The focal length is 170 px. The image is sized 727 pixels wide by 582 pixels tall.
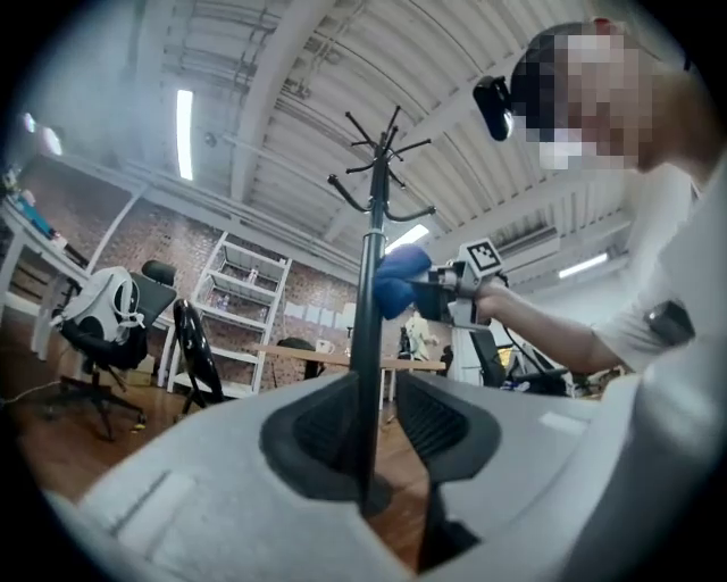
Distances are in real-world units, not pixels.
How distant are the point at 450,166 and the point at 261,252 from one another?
9.848 ft

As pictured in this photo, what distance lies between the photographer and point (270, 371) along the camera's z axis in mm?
2044

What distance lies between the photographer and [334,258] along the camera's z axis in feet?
9.874

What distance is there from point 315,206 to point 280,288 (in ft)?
4.597

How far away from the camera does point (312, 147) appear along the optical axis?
1.645m

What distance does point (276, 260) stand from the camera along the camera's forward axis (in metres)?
2.624

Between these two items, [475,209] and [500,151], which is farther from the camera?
[475,209]

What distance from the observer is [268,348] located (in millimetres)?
492

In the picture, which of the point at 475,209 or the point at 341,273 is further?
the point at 341,273

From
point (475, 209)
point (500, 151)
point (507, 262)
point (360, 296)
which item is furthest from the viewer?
point (507, 262)

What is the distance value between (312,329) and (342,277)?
116.1cm

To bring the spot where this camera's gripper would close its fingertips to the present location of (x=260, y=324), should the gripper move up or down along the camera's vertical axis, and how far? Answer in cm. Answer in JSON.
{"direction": "down", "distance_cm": 35.3}

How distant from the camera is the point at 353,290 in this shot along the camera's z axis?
3457 millimetres

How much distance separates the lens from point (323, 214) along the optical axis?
2.618 m

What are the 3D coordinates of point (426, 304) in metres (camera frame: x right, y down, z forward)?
(0.102, 0.028, 0.301)

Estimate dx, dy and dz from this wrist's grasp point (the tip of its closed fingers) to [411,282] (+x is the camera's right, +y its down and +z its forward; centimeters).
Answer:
(5.8, -6.3, 15.6)

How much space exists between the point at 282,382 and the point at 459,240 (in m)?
3.458

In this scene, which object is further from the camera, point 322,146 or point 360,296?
point 322,146

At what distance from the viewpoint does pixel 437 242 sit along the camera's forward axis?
113.11 inches

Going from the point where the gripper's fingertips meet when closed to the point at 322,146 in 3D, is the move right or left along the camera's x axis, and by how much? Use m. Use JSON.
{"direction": "left", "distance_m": 0.578}

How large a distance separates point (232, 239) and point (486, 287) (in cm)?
318.6

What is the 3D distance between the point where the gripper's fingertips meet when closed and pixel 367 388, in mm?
163

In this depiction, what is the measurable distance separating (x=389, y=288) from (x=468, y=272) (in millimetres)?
133

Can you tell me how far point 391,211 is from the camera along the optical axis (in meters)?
2.497

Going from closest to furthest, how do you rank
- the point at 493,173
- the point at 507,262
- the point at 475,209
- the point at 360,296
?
the point at 360,296, the point at 493,173, the point at 475,209, the point at 507,262

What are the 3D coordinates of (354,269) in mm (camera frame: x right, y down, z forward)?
(-297, -361, 3295)

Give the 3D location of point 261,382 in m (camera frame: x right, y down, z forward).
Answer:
(-1.466, 1.274, 1.915)
